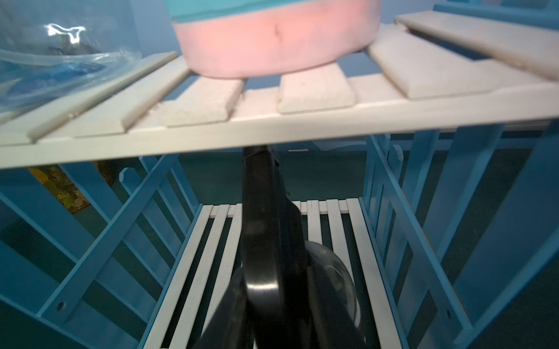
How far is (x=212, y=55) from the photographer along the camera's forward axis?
69mm

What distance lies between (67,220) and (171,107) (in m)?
0.201

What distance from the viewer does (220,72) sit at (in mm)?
72

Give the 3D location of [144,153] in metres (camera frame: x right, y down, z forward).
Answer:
(-0.041, -0.006, 0.064)

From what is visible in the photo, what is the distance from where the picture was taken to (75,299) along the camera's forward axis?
188mm

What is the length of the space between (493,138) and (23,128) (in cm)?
18.1

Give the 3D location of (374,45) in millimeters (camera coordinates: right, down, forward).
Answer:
(36, -46, 81)

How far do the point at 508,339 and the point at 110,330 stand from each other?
1.328ft

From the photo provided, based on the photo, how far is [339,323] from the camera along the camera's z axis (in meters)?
0.064

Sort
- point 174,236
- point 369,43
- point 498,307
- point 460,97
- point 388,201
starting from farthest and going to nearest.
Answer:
point 174,236 → point 388,201 → point 498,307 → point 369,43 → point 460,97

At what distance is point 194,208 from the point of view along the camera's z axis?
404mm

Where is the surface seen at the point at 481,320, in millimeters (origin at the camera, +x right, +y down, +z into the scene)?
(105, 71, 122)

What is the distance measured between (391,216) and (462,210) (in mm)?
116

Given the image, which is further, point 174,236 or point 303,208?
point 303,208

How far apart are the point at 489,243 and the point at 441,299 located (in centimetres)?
5.9

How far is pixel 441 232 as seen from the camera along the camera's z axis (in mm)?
146

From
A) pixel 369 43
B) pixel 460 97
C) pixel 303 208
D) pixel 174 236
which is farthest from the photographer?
pixel 303 208

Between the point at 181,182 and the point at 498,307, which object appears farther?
the point at 181,182

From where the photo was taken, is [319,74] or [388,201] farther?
[388,201]

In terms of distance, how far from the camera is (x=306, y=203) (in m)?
0.396

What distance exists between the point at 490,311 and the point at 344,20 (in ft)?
0.477

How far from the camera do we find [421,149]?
0.533 feet

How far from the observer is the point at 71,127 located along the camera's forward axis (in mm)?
67
